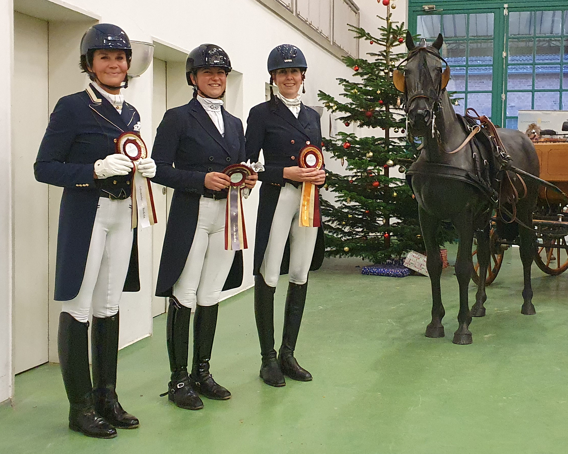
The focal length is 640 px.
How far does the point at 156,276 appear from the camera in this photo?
513cm

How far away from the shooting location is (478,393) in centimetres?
343

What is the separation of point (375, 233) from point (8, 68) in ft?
17.8

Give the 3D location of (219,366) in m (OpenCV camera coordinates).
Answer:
(-0.39, 0.85, 3.88)

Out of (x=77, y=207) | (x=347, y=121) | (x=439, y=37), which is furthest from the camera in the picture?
(x=347, y=121)

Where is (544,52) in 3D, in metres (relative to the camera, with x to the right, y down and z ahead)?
(4.49, -3.00, 10.95)

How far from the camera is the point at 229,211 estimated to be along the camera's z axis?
10.1 ft

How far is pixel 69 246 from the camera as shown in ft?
8.66

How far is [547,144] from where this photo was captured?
19.5 feet

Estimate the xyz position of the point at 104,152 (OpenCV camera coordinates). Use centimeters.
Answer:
(-76, -31, 269)

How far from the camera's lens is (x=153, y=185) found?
17.2 feet

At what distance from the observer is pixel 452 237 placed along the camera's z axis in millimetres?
7660

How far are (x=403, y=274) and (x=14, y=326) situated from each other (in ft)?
16.3

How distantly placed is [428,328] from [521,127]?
19.6 ft

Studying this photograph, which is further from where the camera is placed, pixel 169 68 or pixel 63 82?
pixel 169 68

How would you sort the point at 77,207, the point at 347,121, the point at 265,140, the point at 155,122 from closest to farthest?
1. the point at 77,207
2. the point at 265,140
3. the point at 155,122
4. the point at 347,121

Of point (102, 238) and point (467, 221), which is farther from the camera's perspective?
point (467, 221)

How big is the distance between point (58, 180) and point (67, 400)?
132 centimetres

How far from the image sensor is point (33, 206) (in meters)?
3.74

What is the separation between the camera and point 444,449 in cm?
268

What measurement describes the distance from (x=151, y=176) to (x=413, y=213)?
5.28 m

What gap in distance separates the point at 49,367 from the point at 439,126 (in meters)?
2.94

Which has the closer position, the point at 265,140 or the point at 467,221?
the point at 265,140
